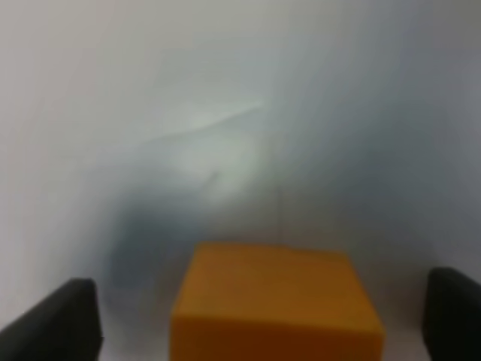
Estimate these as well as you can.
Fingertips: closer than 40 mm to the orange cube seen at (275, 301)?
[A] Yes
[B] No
[A]
